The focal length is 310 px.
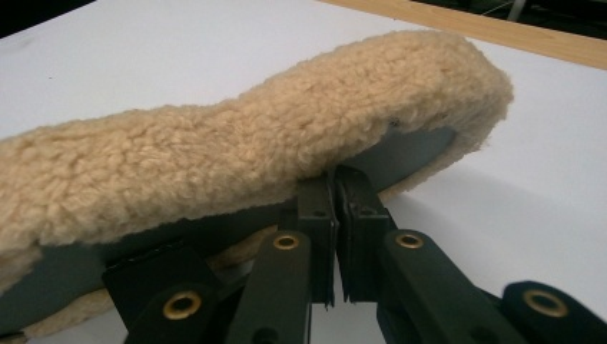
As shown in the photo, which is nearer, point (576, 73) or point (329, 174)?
point (329, 174)

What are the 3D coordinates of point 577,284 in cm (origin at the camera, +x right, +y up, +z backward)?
(14.5, -5.9, -16.2)

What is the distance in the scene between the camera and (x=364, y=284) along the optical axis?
0.079 m

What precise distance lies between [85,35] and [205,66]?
7.19 inches

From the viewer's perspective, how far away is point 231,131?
0.287 feet

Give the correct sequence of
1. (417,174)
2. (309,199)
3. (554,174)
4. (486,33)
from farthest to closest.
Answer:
(486,33) → (554,174) → (417,174) → (309,199)

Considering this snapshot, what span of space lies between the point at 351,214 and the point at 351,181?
0.017 m

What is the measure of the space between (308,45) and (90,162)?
0.958 ft

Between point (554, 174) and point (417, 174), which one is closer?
point (417, 174)

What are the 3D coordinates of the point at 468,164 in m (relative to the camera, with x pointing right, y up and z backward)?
(0.117, 0.006, -0.216)

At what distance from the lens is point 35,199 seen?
79 millimetres

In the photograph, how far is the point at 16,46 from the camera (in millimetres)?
362

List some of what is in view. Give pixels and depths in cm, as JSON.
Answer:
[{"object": "fleece", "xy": [251, 151], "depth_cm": 8.8}]

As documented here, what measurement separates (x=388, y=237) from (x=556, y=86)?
0.289 m

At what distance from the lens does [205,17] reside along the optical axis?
14.90 inches

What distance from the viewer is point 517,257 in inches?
6.80

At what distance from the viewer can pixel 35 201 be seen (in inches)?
3.12

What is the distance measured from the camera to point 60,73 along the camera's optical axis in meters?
0.321
